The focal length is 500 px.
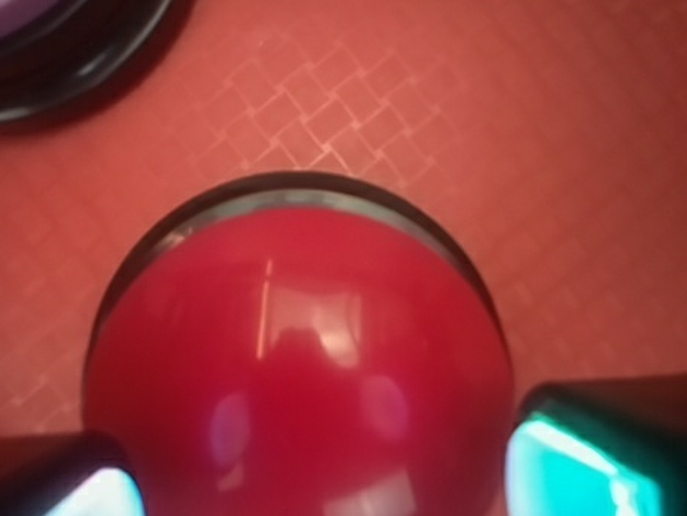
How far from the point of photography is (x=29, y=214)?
4.16 inches

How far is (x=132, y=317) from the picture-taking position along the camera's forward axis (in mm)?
77

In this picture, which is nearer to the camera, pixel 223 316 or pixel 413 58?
pixel 223 316

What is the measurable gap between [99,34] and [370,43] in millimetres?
56

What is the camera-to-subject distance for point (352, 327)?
7.8 cm

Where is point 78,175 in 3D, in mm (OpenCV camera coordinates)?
(-58, -18, 107)

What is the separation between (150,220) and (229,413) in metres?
0.051

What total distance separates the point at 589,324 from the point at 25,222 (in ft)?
0.428

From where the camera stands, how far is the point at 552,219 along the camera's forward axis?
117 millimetres

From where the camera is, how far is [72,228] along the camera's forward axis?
0.350 ft

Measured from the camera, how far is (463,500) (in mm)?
82

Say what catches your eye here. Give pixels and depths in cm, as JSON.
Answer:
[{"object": "red button", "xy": [296, 368], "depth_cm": 7.8}]

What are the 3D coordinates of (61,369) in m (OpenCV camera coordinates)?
(-0.062, 0.024, 0.106)

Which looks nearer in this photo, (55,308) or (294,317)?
(294,317)

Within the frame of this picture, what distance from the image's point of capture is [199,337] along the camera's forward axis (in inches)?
3.02

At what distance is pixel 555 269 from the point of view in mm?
117

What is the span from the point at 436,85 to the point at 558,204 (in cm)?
3.9
